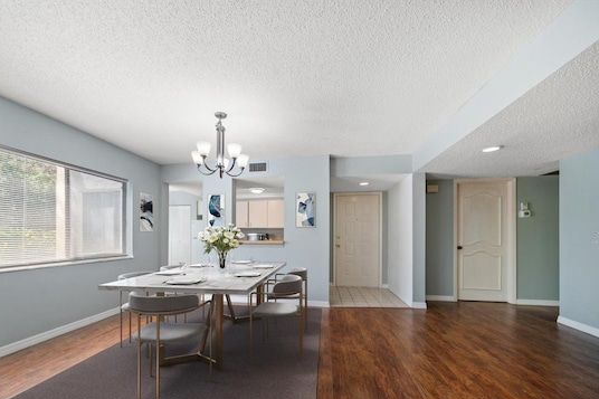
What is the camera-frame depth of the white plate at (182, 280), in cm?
236.9
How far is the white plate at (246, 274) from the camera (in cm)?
276.6
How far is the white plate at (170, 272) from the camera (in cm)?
296.7
